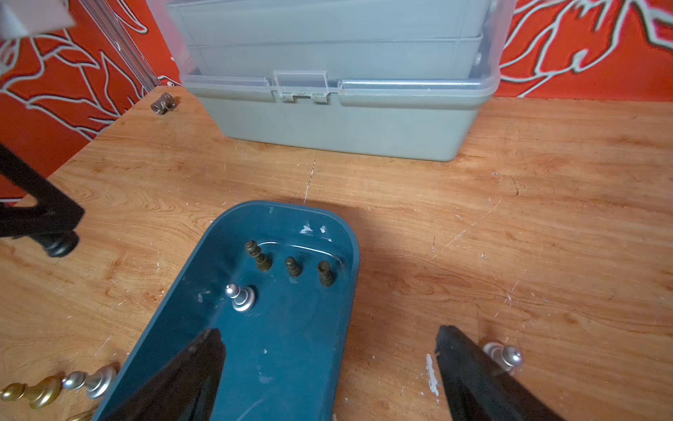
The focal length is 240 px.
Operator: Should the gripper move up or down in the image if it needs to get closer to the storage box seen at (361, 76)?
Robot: up
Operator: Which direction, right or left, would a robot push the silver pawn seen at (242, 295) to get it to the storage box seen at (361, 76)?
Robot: right
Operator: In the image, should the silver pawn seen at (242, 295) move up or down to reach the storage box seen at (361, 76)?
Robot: up
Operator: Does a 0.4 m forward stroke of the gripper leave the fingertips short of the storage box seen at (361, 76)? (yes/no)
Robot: no
